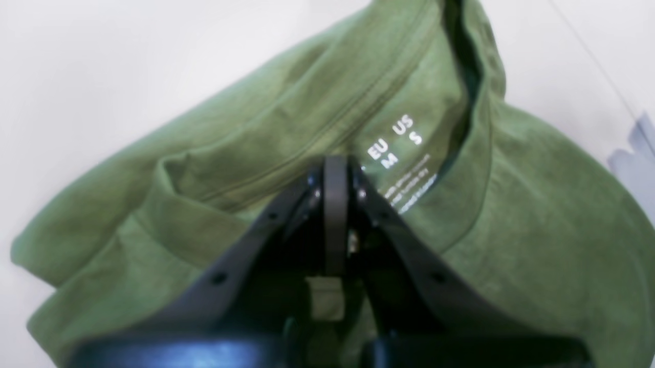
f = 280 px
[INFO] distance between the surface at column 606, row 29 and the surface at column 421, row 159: 6.6 inches.
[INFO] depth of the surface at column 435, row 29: 5.6 inches.
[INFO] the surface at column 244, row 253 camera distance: 2.7 inches.
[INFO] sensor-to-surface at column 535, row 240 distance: 5.3 inches.
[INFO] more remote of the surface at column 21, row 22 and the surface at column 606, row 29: The surface at column 606, row 29.
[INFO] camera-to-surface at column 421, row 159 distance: 5.2 inches.
